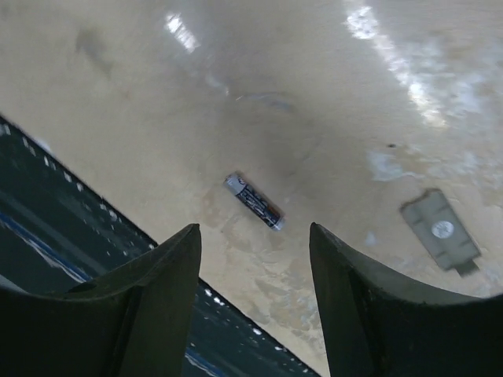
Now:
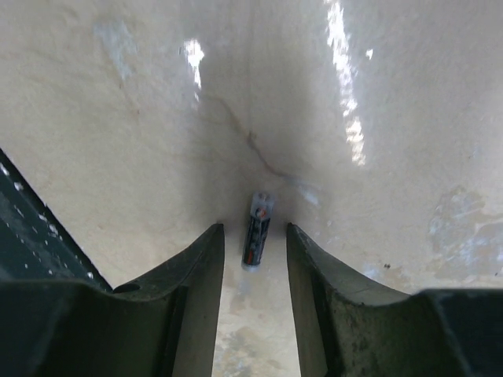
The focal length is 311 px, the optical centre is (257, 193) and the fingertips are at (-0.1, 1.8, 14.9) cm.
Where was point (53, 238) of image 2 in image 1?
[115, 222]
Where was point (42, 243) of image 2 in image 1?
[111, 230]
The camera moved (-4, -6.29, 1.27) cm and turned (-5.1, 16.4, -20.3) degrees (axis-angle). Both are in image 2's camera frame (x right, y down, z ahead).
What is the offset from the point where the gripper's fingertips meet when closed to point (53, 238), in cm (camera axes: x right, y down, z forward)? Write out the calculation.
Match in image 1: (115, 222)
Lens distortion: small
Corrected for the turn = (115, 222) rotated by (5.1, -16.4, 20.3) degrees = (-8, 118)
Parallax in y = 118 - 238 = -120 px
Pixels from centre = 118 - 193 = -75 px
Depth = (focal length * move down - pixels from centre * move ahead) / parallax = (311 * (-6.29) - (-75) * 1.27) / (-120) = (-1956.19 - (-95.25)) / (-120) = -1860.94 / (-120) = 15.5 cm
Right of the camera = (x - centre x) * depth / focal length = (53 - 257) * 15.5 / 311 = -10.2 cm
Down from the camera = (y - centre y) * depth / focal length = (238 - 193) * 15.5 / 311 = 2.2 cm
Offset = (right, down, depth) - fingertips = (-10.2, 2.2, 15.5) - (-0.1, 1.8, 14.9) = (-10.1, 0.4, 0.6) cm
Between the fingers? no
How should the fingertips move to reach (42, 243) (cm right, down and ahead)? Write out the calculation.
Match in image 1: (111, 230)
Lens distortion: small
Corrected for the turn = (111, 230) rotated by (5.1, -16.4, 20.3) degrees = (-17, 125)
Parallax in y = 125 - 243 = -118 px
Pixels from centre = 125 - 193 = -68 px
Depth = (focal length * move down - pixels from centre * move ahead) / parallax = (311 * (-6.29) - (-68) * 1.27) / (-118) = (-1956.19 - (-86.36)) / (-118) = -1869.83 / (-118) = 15.8 cm
Right of the camera ~ -11.1 cm
Down from the camera ~ 2.6 cm
Offset = (right, down, depth) - fingertips = (-11.1, 2.6, 15.8) - (-0.1, 1.8, 14.9) = (-11.0, 0.8, 0.9) cm
Between the fingers? no
